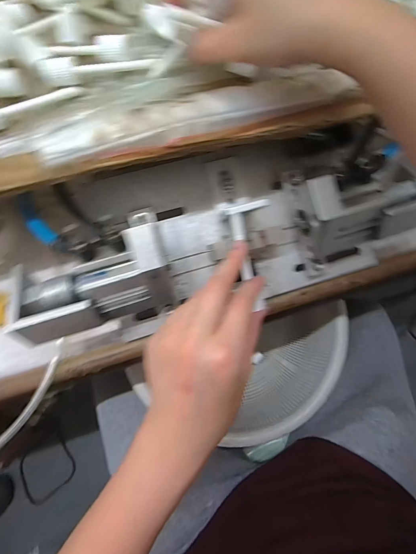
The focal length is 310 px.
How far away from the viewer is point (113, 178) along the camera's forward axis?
305mm

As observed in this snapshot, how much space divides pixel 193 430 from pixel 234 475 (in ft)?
0.94

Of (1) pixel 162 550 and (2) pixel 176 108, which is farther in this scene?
(1) pixel 162 550

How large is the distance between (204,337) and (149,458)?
93 mm

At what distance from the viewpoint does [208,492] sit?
1.398 ft

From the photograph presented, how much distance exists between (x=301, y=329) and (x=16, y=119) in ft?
1.75

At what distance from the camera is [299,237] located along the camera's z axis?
312mm

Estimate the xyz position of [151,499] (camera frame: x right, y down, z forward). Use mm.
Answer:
(-36, 141, 214)

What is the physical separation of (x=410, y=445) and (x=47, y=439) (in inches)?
37.28

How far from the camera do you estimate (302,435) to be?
48.1 centimetres

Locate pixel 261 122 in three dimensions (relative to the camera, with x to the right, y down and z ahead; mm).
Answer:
(40, -118, 218)

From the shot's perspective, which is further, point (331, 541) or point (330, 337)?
point (330, 337)

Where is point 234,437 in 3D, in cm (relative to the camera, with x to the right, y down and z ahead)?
(4.1, 23.2, 47.5)

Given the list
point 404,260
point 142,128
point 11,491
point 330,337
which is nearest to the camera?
point 142,128

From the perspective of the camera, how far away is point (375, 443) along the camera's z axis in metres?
0.41

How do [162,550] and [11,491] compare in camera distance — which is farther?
[11,491]

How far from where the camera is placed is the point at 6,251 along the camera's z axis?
1.130 ft

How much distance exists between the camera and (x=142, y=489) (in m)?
0.21

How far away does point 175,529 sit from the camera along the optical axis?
40.1 centimetres

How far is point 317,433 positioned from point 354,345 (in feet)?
0.49

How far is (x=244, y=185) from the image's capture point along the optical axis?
30.4 cm

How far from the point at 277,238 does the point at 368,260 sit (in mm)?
108

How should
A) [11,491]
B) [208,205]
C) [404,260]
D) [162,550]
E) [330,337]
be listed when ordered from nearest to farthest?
[208,205], [404,260], [162,550], [330,337], [11,491]
